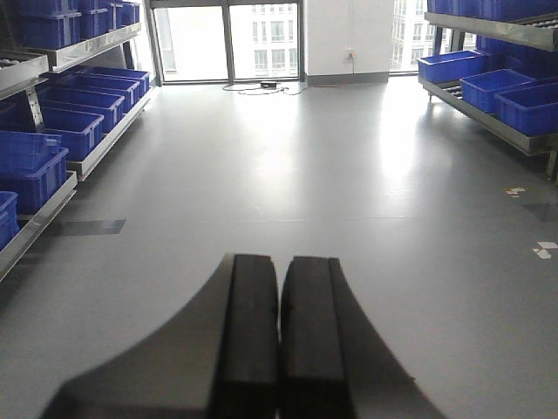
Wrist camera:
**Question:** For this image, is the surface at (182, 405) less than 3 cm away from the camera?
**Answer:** No

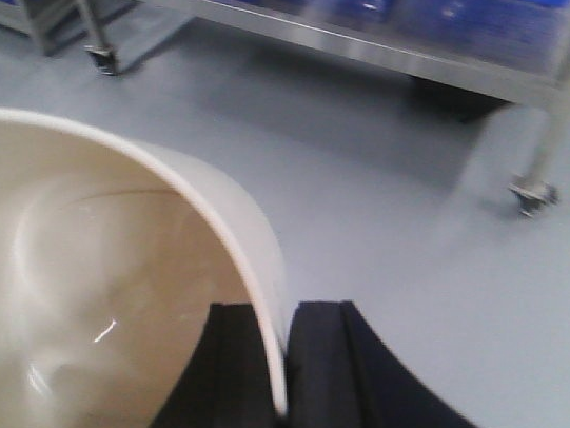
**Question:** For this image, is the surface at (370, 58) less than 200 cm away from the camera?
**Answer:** Yes

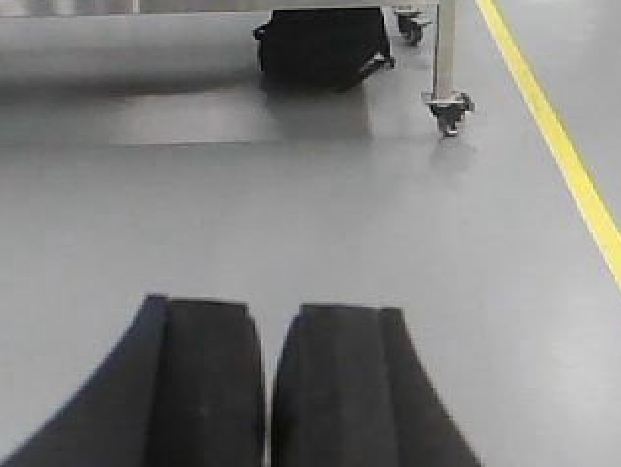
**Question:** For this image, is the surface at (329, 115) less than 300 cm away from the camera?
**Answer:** Yes

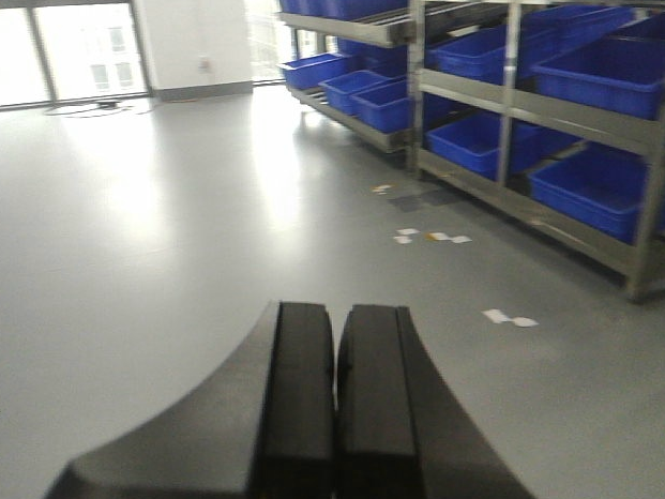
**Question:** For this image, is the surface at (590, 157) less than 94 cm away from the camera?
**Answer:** No

